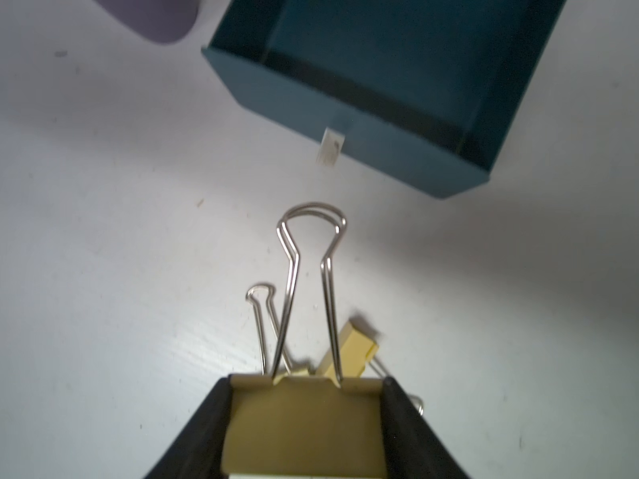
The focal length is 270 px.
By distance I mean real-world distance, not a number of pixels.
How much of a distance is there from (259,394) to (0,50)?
38.8cm

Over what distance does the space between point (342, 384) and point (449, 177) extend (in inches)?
5.43

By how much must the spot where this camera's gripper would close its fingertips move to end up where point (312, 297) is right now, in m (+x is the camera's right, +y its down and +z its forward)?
(-0.001, -0.007, 0.117)

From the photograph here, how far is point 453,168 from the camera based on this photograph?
0.158 m

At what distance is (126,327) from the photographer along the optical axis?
0.711 ft

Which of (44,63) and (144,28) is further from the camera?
(44,63)

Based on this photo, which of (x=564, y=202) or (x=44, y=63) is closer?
(x=564, y=202)

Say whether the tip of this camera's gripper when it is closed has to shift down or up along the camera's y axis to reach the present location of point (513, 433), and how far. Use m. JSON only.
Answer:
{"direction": "down", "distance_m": 0.080}

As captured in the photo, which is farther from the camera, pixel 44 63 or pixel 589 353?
pixel 44 63

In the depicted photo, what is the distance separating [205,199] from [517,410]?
0.916 feet

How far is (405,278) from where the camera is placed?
211 mm

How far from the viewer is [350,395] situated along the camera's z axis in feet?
0.257

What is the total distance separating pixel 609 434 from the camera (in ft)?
0.660

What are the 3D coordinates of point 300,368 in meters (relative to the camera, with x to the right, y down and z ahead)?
(-0.015, 0.093, 0.209)

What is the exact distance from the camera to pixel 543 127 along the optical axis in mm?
214

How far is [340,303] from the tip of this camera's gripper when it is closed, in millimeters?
118

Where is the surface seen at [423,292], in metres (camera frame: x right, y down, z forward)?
(0.078, 0.038, 0.210)

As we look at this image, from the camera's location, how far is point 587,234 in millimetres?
209

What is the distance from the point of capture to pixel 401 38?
0.723 ft

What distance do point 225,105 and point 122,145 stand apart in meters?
0.098

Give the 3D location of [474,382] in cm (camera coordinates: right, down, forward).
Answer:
(11.3, 9.7, 20.6)

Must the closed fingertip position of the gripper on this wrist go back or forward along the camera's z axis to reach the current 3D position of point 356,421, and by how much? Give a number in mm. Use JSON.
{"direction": "back", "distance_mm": 20}

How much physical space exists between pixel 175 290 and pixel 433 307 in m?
0.205

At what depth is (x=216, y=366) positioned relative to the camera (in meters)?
0.212

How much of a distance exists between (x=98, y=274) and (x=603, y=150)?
0.409m
